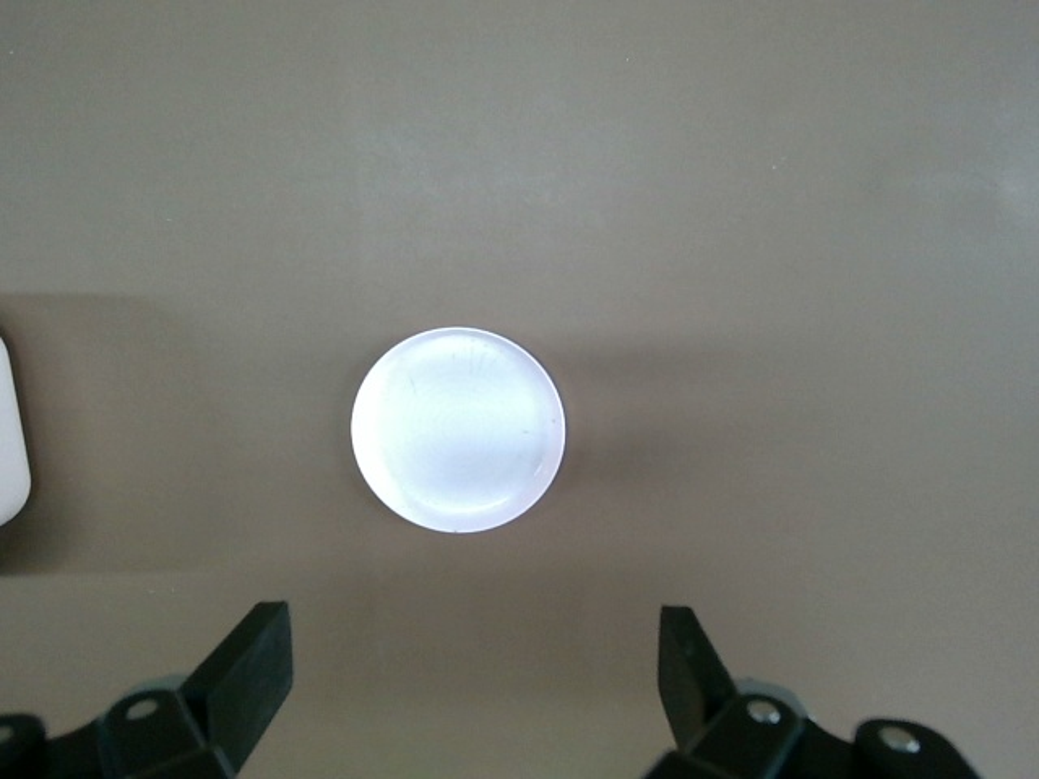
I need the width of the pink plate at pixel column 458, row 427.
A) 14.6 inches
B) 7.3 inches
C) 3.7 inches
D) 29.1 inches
B
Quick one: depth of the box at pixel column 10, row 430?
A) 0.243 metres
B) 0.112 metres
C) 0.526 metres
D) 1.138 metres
C
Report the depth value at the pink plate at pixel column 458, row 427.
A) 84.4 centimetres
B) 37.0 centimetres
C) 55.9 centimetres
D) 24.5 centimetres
C
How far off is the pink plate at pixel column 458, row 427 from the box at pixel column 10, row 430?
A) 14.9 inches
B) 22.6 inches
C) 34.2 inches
A
